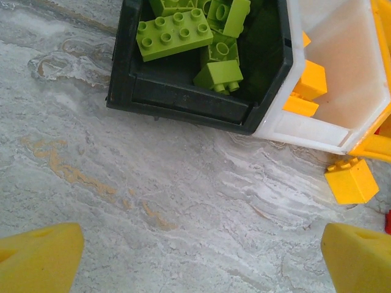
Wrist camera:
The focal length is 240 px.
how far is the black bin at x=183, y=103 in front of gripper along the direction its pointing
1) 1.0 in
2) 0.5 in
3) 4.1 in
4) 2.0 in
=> 3) 4.1 in
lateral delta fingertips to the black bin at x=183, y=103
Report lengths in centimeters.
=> Left 1.3 cm
